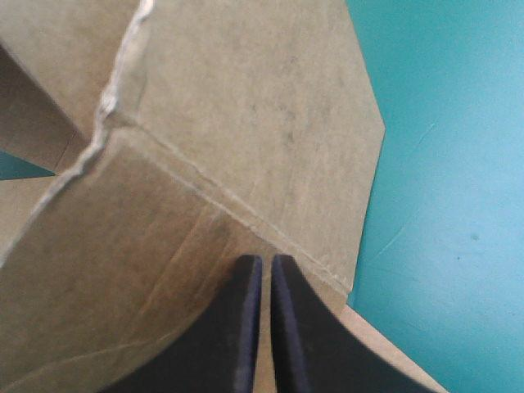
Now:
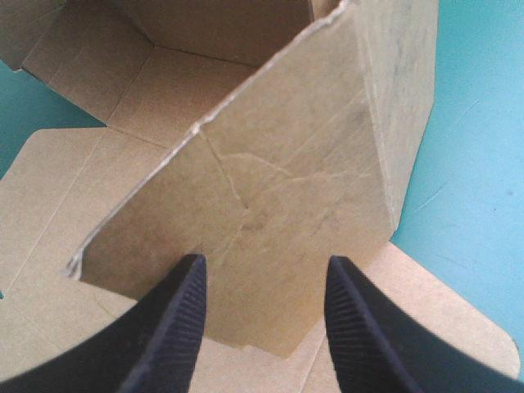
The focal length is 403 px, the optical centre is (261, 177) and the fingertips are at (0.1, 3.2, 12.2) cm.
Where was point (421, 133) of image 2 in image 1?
[371, 171]
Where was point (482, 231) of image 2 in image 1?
[445, 285]
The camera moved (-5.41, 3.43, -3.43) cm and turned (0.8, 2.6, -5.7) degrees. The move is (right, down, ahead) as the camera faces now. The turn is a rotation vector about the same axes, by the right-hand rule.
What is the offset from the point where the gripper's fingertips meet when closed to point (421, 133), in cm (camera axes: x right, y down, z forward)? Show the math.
In image 1: (371, 171)
Lens distortion: small
Corrected for the turn = (371, 171) rotated by (-0.8, -2.6, 5.7) degrees = (351, 187)
Parallax in x = 351 − 421 = -70 px
Pixels from centre = 351 − 261 = 90 px
Depth = (focal length × move right − pixels from centre × move ahead) ÷ parallax = (403 × (-5.41) − 90 × (-3.43)) ÷ (-70) = (-2180.23 − (-308.7)) ÷ (-70) = -1871.53 ÷ (-70) = 26.7 cm
Right of the camera = (x − centre x) × depth ÷ focal length = (421 − 261) × 26.7 ÷ 403 = 10.6 cm
Down from the camera = (y − centre y) × depth ÷ focal length = (133 − 177) × 26.7 ÷ 403 = -2.9 cm
From the fingertips = (right, down, depth) − fingertips = (10.6, -2.9, 26.7) − (0.1, 3.2, 12.2) = (10.5, -6.1, 14.5) cm
Between the fingers? no
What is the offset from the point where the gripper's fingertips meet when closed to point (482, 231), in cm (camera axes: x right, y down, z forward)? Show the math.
In image 1: (445, 285)
Lens distortion: small
Corrected for the turn = (445, 285) rotated by (-0.8, -2.6, 5.7) degrees = (412, 306)
Parallax in y = 306 − 231 = 75 px
Pixels from centre = 306 − 177 = 129 px
Depth = (focal length × move down − pixels from centre × move ahead) ÷ parallax = (403 × 3.43 − 129 × (-3.43)) ÷ 75 = (1382.29 − (-442.47)) ÷ 75 = 1824.76 ÷ 75 = 24.3 cm
Right of the camera = (x − centre x) × depth ÷ focal length = (482 − 261) × 24.3 ÷ 403 = 13.3 cm
Down from the camera = (y − centre y) × depth ÷ focal length = (231 − 177) × 24.3 ÷ 403 = 3.3 cm
From the fingertips = (right, down, depth) − fingertips = (13.3, 3.3, 24.3) − (0.1, 3.2, 12.2) = (13.2, 0.1, 12.1) cm
Between the fingers? no
